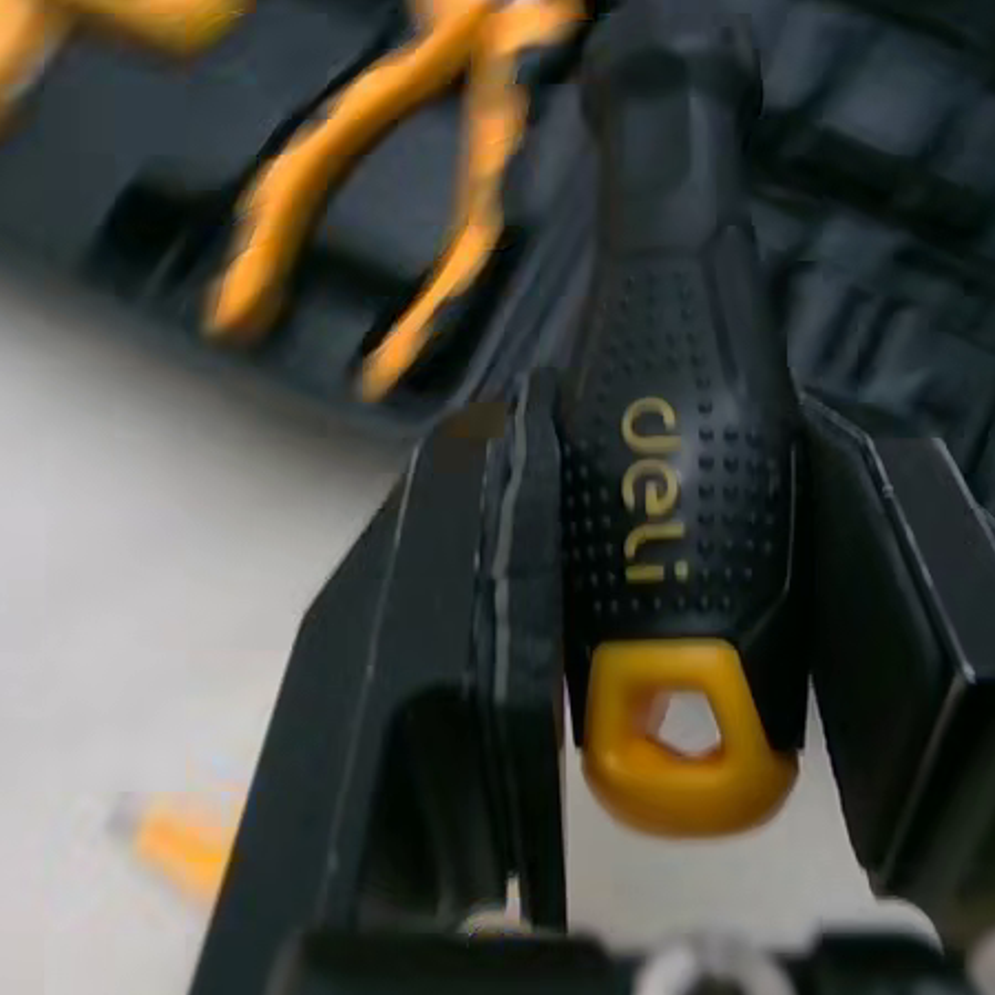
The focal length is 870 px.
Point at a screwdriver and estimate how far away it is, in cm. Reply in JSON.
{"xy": [677, 416], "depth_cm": 7.5}
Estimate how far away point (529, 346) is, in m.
0.186
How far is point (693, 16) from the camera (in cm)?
9.9
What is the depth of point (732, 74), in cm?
9.7
